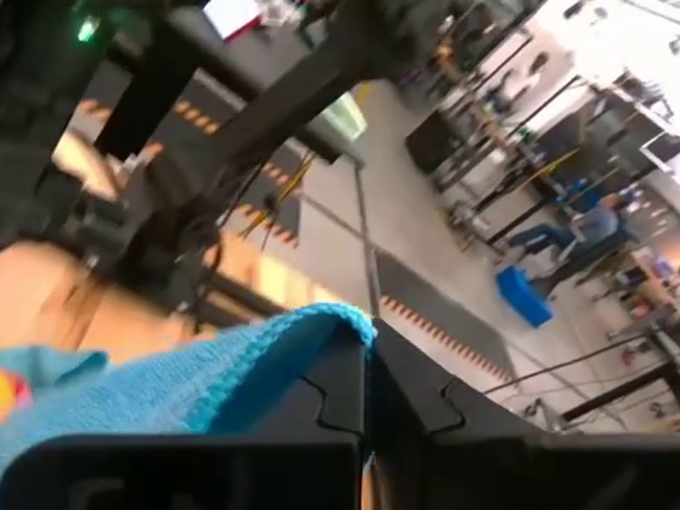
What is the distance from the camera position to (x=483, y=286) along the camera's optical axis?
4.23 metres

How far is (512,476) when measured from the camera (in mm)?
42

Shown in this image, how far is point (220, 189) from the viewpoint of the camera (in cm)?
46.0

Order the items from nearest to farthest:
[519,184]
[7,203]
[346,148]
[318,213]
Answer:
1. [7,203]
2. [346,148]
3. [318,213]
4. [519,184]

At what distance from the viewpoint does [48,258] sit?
0.46 m

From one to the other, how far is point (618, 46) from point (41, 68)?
535.2cm

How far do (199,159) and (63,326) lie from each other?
208mm

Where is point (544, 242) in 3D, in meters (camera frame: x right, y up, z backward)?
(2.079, 0.121, -4.732)

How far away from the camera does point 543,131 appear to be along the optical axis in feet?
15.38

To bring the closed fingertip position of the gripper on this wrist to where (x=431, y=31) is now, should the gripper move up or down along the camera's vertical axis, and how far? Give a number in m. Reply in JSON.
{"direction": "up", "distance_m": 0.215}

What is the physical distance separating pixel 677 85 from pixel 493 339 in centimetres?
287.2

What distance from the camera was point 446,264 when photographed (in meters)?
3.94

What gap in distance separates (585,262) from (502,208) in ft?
3.19

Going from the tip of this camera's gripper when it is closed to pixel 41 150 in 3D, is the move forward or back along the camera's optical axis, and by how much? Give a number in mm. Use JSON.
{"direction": "forward", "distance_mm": 150}

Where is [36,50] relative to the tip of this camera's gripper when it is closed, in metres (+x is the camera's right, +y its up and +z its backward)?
(-0.165, 0.126, -0.123)

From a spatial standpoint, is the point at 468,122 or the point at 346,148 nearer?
the point at 346,148

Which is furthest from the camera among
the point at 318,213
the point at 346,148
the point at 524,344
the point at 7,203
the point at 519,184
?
the point at 519,184

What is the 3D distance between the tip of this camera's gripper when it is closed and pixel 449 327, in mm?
3220

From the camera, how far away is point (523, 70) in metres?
4.80

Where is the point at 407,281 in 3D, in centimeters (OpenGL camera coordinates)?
(46.2, -18.2, -319.6)

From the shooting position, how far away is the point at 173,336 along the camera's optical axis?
51.4cm

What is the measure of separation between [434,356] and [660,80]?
3506 millimetres

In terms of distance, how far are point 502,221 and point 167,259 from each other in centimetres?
487.3

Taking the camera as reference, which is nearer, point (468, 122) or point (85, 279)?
point (85, 279)

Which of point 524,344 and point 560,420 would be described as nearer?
point 560,420

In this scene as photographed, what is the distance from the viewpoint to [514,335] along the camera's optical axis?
3.98 meters

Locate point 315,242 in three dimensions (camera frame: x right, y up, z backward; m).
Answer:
(-0.146, 0.069, -2.678)
